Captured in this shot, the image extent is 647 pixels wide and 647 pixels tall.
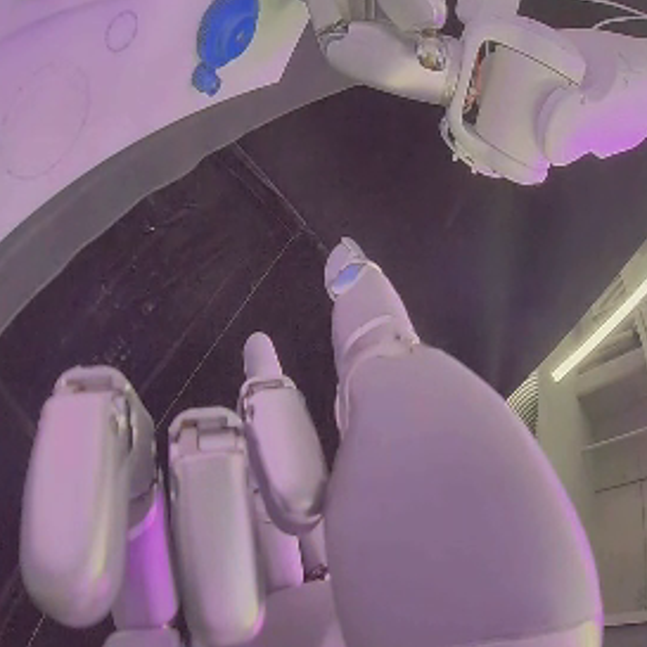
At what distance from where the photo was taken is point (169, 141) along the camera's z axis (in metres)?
0.28

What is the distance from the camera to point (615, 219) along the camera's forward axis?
84.2 cm

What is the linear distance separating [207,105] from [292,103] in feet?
0.73

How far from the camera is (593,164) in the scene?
78.4cm

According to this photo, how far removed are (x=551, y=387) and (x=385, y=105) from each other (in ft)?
6.17

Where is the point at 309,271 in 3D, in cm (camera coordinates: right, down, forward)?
(-4.6, -13.5, 104.0)

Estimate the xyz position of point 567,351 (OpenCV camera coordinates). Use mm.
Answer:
(1800, 110, 1941)

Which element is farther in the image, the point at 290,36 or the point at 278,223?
the point at 278,223

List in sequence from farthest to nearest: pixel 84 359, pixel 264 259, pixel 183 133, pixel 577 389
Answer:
1. pixel 577 389
2. pixel 264 259
3. pixel 84 359
4. pixel 183 133

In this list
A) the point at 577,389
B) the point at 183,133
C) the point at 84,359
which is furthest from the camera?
the point at 577,389

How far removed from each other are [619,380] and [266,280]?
2.87 meters

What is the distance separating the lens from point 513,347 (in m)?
1.20

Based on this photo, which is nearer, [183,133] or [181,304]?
[183,133]

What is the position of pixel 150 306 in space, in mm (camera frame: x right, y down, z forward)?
(-424, -43, 733)

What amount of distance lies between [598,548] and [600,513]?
25.7cm

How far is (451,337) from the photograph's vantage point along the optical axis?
1.24m

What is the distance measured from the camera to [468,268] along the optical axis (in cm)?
108.3

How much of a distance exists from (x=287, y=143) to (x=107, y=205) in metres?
0.81

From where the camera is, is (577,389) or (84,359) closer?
(84,359)

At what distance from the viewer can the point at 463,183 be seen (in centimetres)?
94.3

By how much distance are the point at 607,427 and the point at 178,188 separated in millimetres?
3075

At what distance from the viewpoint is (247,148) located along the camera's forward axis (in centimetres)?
99.8

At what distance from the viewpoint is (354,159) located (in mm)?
975
